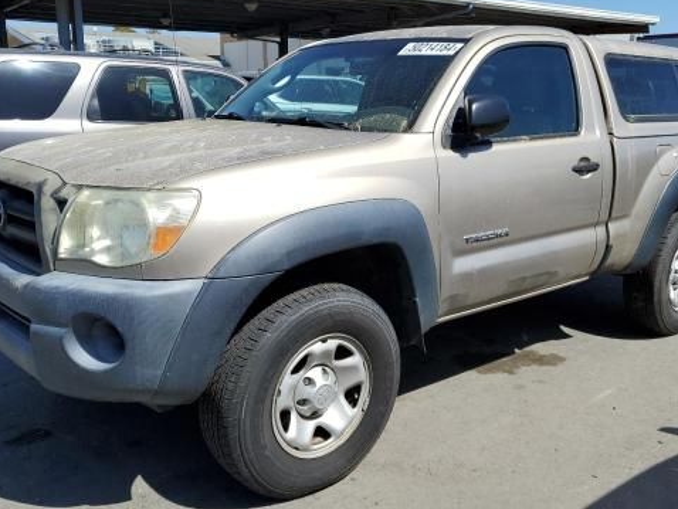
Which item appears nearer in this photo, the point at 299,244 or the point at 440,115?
the point at 299,244

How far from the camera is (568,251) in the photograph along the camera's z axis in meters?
3.87

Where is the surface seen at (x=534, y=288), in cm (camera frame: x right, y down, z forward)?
(103, 18, 383)

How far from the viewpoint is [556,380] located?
414cm

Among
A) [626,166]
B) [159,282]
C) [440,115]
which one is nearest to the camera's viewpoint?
[159,282]

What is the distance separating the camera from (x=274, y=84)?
14.0ft

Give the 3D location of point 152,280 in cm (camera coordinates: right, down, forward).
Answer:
(-63, 9, 249)

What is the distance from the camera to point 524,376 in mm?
4202

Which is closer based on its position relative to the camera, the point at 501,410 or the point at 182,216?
the point at 182,216

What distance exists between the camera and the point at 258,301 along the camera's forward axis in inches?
113

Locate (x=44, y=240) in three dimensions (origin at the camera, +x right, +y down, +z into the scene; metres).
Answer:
(-1.08, -0.05, 2.70)

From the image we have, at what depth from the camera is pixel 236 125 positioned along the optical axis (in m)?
3.78

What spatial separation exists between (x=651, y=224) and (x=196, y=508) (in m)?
3.11

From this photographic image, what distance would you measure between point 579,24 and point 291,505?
21.5 m

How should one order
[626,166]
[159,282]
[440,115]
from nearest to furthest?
[159,282], [440,115], [626,166]

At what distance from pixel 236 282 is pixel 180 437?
1258 mm

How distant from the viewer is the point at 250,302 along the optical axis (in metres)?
2.61

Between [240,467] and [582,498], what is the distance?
139 cm

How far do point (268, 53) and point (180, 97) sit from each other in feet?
115

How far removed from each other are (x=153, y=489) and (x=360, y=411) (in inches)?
36.0

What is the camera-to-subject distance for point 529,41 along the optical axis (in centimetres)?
383

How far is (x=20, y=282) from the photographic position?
2737 millimetres
